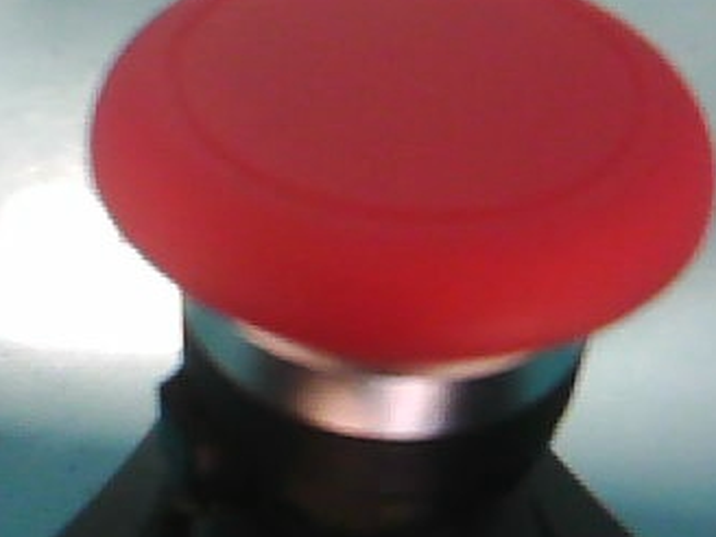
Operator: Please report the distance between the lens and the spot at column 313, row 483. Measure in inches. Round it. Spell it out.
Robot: Three inches
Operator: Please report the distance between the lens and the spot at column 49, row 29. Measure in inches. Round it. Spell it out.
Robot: Five inches
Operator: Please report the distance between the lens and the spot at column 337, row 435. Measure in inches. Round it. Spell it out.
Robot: Three inches
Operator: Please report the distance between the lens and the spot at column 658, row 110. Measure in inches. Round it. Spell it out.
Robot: Three inches
